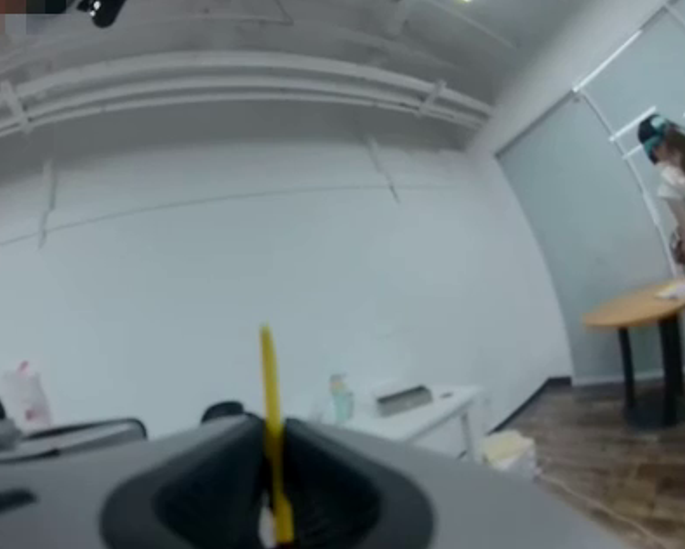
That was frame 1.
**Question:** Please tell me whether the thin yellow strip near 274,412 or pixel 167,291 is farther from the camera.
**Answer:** pixel 167,291

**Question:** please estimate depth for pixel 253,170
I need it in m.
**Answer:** approx. 1.680 m

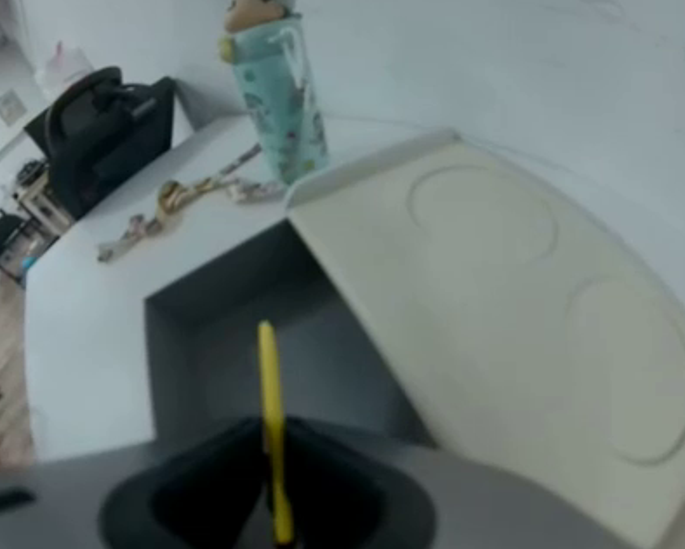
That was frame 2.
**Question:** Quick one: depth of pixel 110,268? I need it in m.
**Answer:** approx. 0.262 m

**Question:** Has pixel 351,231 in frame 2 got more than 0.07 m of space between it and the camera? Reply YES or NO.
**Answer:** YES

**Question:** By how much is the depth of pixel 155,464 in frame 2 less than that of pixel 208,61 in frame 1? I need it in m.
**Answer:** 1.045 m

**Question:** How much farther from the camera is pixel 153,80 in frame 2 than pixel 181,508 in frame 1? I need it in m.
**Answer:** 0.580 m

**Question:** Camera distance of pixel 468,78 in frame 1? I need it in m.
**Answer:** approx. 2.526 m

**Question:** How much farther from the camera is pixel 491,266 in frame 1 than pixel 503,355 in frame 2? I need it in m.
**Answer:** 2.323 m

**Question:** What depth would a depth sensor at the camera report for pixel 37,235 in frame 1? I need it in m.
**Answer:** approx. 0.855 m

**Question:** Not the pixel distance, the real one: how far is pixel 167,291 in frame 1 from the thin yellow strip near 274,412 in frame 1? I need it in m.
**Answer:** approx. 1.386 m

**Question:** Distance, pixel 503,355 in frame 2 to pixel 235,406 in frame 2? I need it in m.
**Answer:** approx. 0.151 m

